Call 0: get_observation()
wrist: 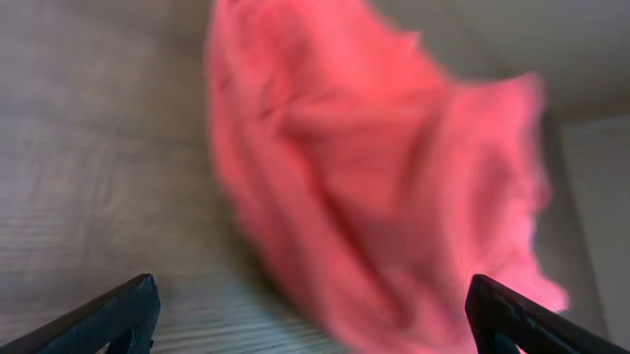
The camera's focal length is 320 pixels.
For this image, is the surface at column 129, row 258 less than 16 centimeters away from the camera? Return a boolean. True
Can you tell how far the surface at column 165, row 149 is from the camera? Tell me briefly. Looks like 12.6 centimeters.
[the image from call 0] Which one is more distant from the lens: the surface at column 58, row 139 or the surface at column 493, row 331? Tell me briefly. My answer is the surface at column 58, row 139.
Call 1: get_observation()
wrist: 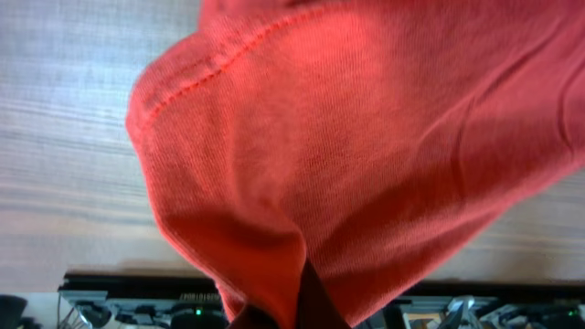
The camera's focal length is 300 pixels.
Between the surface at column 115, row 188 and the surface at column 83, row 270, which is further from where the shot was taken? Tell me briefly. The surface at column 83, row 270 is farther.
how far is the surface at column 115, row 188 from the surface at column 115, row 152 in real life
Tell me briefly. ~4.2 centimeters
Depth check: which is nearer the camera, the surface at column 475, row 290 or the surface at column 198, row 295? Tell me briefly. The surface at column 198, row 295, I think.
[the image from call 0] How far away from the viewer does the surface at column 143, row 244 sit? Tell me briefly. I'd estimate 11.4 centimeters.
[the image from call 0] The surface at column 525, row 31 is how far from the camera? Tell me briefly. Roughly 45.4 centimeters.
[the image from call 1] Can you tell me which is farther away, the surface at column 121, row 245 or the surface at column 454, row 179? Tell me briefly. It would be the surface at column 121, row 245.
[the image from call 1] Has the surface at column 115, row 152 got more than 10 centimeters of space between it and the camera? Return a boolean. True
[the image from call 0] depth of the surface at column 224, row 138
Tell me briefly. It's roughly 14.2 centimeters from the lens.
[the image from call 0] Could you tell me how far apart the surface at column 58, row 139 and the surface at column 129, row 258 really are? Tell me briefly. My estimate is 4.6 centimeters.
